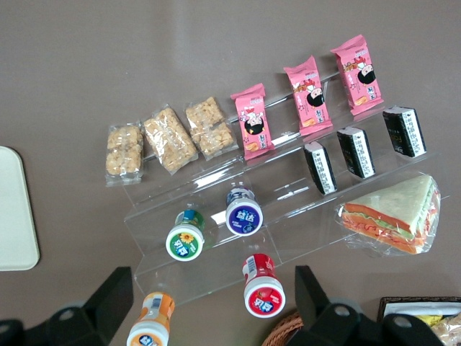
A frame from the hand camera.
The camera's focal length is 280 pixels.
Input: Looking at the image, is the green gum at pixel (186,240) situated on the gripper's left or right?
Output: Left, no doubt.
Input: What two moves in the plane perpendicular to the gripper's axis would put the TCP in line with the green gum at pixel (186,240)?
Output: It's 0.062 metres to the left and 0.077 metres down in the gripper's frame.
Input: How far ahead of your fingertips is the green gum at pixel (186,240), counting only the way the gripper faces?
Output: Around 0.246 metres to go.
